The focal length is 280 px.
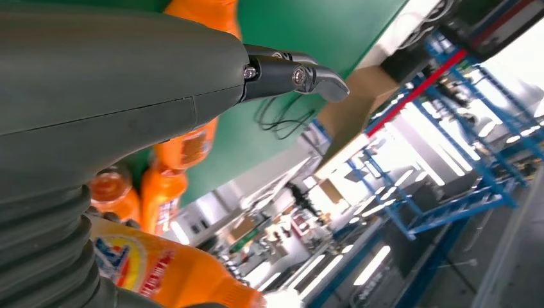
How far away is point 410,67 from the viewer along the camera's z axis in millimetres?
949
